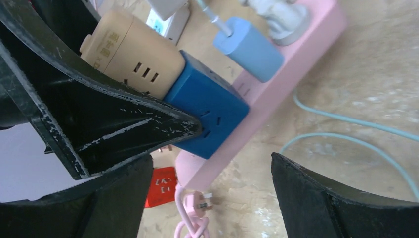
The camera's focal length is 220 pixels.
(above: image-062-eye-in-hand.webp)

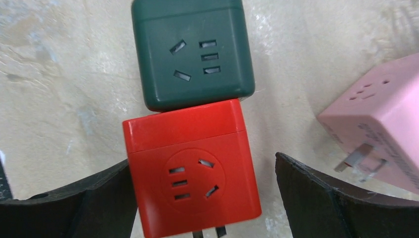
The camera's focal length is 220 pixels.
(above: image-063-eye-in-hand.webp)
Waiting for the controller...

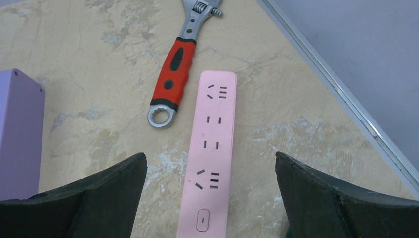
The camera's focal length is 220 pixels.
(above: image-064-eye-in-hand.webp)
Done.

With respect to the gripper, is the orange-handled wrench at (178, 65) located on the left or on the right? Should be left.
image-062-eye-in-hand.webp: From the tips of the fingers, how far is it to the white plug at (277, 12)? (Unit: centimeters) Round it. About 12 cm straight-line.
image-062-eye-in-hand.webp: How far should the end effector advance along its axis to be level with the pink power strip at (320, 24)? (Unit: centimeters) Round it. About 7 cm, forward only.
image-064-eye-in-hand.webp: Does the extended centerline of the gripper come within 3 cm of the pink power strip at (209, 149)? no
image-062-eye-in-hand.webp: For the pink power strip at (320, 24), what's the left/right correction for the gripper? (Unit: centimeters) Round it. Something like 8 cm to the right.
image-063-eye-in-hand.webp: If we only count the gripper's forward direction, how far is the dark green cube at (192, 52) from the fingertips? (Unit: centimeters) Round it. It's 1 cm.
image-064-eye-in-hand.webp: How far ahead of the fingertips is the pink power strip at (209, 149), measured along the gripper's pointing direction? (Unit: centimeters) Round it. 5 cm ahead.
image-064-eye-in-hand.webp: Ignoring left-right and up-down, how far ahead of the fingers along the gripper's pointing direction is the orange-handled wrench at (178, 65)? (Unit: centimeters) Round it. 16 cm from the fingertips.
